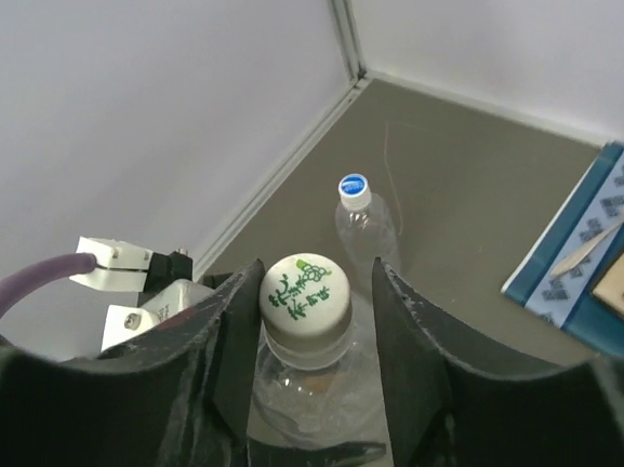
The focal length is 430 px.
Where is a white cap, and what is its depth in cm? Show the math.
Location: (305, 307)
Endpoints: (306, 253), (306, 369)
Size in the image = 369 - 253 = 116 px
Physical size ≈ 3.7 cm
Depth = focal length × physical size / size in the image = 430 × 3.7 / 116 = 13.7 cm
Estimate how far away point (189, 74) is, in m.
0.604
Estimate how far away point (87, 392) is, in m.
0.043
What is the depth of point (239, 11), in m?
0.626
